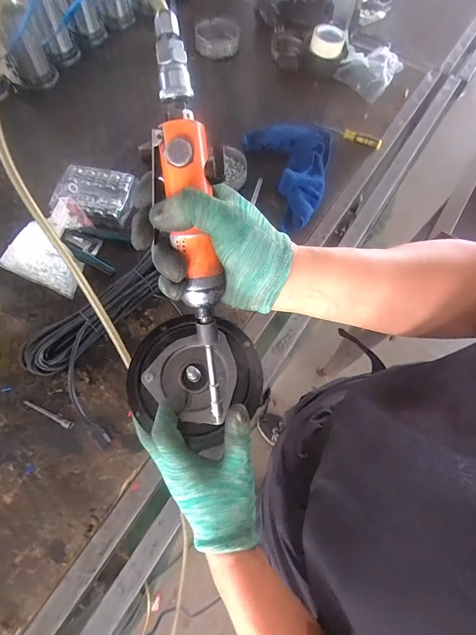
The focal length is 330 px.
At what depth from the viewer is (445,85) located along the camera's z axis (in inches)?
41.46

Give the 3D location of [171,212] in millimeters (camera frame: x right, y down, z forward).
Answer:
(-47, -74, 237)

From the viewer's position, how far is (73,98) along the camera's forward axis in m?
0.926

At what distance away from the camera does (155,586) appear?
1.143 meters

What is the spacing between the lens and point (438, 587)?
0.173 metres

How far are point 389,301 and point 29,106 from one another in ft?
3.634

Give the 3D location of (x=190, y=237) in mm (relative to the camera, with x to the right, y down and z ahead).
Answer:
(-37, -62, 259)

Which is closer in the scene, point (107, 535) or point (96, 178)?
point (107, 535)

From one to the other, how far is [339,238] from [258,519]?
1569 millimetres

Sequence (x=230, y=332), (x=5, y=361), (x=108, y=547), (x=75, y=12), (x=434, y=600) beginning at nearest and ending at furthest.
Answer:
(x=434, y=600) < (x=230, y=332) < (x=108, y=547) < (x=5, y=361) < (x=75, y=12)

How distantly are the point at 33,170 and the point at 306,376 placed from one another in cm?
118.6

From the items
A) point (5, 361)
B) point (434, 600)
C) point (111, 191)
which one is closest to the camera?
point (434, 600)

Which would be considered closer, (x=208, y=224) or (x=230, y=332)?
(x=208, y=224)

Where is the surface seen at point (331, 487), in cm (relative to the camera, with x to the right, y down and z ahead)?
(8.4, 15.2, 30.0)

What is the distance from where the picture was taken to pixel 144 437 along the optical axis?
347mm

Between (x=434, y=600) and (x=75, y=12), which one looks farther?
(x=75, y=12)

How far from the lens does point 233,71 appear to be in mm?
1079

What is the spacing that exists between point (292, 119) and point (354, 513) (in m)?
1.073

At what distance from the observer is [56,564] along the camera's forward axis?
1.637 ft

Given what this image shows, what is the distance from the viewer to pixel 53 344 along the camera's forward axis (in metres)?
0.590

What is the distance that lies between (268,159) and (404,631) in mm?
899

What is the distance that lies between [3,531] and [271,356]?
0.512 meters

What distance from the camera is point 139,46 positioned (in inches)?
42.98
